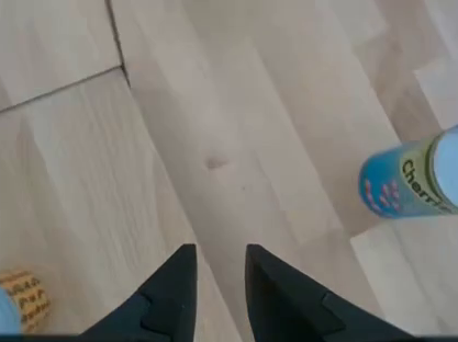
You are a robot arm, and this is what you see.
**gripper pushed 10 inches where it points... still short of the can at 449,174?
A) Yes B) No**
B

**How far do the fingertips need to slide left or right to match up with the can at 449,174?
A) left: 6.9 inches B) right: 6.9 inches**
B

